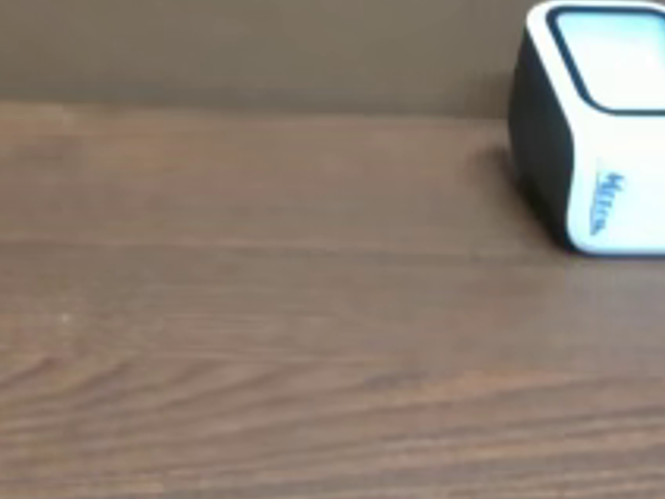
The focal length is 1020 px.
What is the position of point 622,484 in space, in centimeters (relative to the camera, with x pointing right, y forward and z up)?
(9.9, 37.6, -8.2)

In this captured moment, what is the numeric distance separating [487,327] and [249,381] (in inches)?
4.40

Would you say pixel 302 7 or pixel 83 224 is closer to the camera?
pixel 83 224

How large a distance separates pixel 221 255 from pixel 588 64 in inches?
8.07

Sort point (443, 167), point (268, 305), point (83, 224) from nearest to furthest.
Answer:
1. point (268, 305)
2. point (83, 224)
3. point (443, 167)

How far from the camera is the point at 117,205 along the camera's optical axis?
1.653 ft

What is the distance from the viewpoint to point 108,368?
391 mm

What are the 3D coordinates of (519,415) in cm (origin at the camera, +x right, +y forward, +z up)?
(6.8, 40.1, -6.3)

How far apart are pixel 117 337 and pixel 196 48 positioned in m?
0.253

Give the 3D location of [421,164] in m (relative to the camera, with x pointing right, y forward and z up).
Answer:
(0.047, 0.583, 0.047)

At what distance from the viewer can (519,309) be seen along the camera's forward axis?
0.468 metres

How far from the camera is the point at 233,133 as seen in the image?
594 mm

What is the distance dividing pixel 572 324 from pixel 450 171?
149 millimetres

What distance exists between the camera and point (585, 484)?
0.373m

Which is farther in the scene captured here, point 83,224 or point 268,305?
point 83,224

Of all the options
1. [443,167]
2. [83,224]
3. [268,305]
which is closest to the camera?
[268,305]

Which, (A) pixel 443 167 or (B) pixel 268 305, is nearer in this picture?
(B) pixel 268 305

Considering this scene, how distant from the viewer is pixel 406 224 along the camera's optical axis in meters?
0.522

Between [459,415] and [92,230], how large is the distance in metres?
0.195

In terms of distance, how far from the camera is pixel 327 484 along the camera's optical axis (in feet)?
1.161

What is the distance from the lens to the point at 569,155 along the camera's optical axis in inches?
19.75

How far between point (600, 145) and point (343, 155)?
149 mm

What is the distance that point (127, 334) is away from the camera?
0.413 metres
